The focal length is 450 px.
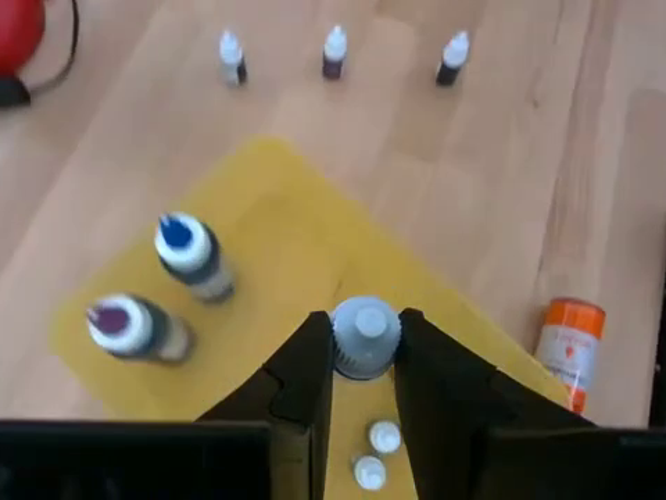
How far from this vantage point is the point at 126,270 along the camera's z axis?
0.323 metres

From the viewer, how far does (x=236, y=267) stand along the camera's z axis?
331 mm

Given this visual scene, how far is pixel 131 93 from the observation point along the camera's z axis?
0.371 meters

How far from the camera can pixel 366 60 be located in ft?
1.313

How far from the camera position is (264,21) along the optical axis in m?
0.405

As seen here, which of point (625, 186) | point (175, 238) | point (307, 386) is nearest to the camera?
point (307, 386)

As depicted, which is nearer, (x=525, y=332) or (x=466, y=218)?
(x=525, y=332)

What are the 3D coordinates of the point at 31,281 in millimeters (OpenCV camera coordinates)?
(-222, 23, 315)

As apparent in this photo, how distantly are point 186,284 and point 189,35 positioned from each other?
0.842ft

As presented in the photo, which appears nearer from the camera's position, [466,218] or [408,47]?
[466,218]

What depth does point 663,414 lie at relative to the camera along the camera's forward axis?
32.2cm

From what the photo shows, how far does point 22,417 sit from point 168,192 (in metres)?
0.186

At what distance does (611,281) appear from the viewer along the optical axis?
35.4 centimetres

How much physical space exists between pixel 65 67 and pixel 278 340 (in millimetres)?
298

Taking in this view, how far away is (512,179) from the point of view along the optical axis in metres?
0.374

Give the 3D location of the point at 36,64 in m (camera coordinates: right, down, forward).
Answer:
(-0.257, -0.161, 0.373)

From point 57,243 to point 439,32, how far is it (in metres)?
0.372
